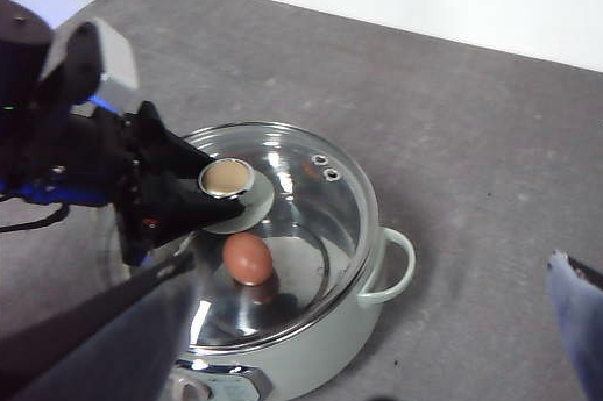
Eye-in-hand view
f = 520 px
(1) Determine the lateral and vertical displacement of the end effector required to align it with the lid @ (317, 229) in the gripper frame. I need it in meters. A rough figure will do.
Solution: In the tool frame, pointing the fingers straight at the lid @ (317, 229) calls for a shift of 0.06 m to the left and 0.19 m down.
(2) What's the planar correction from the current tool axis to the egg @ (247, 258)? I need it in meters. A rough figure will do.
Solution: Move the gripper 0.11 m to the left and 0.18 m down.
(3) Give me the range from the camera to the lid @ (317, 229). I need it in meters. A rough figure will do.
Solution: I'd say 0.55 m.
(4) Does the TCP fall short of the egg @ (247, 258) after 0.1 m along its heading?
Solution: Yes.
